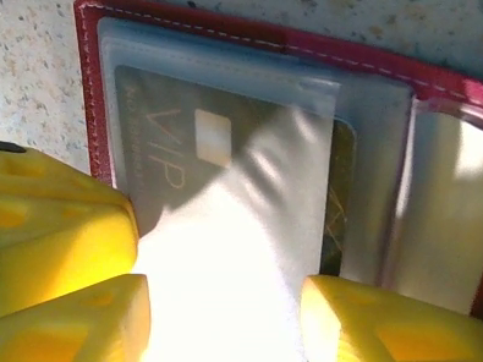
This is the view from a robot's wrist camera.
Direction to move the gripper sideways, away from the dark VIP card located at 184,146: right.
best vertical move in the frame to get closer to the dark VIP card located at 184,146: up
